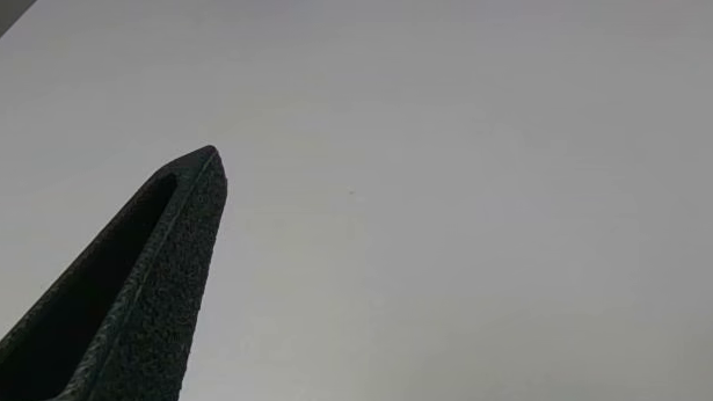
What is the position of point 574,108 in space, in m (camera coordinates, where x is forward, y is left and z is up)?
(0.343, -0.104, 0.044)

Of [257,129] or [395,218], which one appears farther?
[257,129]

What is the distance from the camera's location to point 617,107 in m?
0.340

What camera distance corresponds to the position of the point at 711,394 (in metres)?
0.225

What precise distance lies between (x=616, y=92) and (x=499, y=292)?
141 millimetres

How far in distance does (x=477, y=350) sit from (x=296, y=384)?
0.199 ft

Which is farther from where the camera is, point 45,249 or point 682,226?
point 45,249

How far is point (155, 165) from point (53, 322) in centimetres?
26.6

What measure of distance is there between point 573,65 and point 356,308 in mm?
182

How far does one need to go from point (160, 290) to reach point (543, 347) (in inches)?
6.98

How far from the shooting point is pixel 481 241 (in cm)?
28.8

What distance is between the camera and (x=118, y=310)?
3.56 inches

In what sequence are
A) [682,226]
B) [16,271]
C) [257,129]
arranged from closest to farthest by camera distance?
[682,226] → [16,271] → [257,129]

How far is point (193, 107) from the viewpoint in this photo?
0.382 meters

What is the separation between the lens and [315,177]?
33.0cm

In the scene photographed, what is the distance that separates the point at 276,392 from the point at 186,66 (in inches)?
8.56

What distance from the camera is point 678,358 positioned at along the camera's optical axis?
0.236 meters

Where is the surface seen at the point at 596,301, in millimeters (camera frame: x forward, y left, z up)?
(258, -86, -36)

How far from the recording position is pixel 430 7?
431mm

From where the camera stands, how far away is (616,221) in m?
0.285

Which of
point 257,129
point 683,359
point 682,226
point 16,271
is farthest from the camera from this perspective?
point 257,129

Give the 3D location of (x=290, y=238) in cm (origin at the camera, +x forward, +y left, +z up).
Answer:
(30.3, 2.5, -1.5)

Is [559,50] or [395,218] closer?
[395,218]
